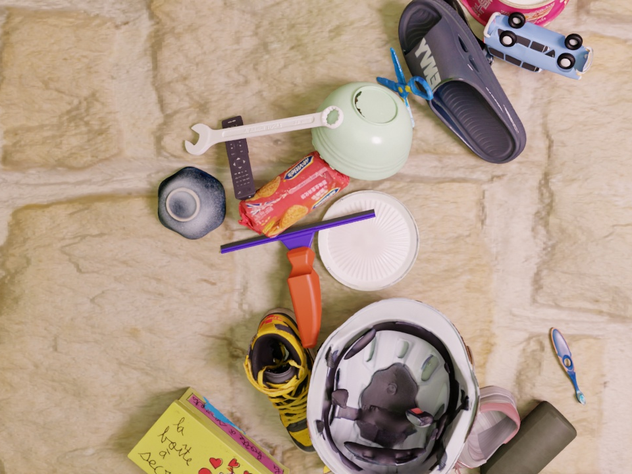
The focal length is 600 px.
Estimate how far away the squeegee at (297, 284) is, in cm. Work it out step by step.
Opposite edges: (220, 251), (375, 213)
Real size across the line of sight ≈ 23.7 cm
Size in pixels = √((375 − 220)² + (251 − 213)²) = 160 px
Distance = focal length × real size ÷ size in pixels = 600 × 23.7 ÷ 160 = 88.9 cm
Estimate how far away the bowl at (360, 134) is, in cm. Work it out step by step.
Opposite edges: (311, 131), (413, 131)
Real size across the line of sight ≈ 14.3 cm
Size in pixels = 413 − 311 = 102 px
Distance = focal length × real size ÷ size in pixels = 600 × 14.3 ÷ 102 = 84.1 cm
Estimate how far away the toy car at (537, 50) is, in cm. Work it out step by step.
Opposite edges: (484, 27), (590, 66)
Real size across the line of sight ≈ 15.7 cm
Size in pixels = √((590 − 484)² + (66 − 27)²) = 113 px
Distance = focal length × real size ÷ size in pixels = 600 × 15.7 ÷ 113 = 83.4 cm
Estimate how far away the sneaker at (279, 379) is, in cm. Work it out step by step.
Opposite edges: (291, 311), (290, 436)
Real size across the line of sight ≈ 18.7 cm
Size in pixels = √((291 − 290)² + (436 − 311)²) = 125 px
Distance = focal length × real size ÷ size in pixels = 600 × 18.7 ÷ 125 = 89.8 cm
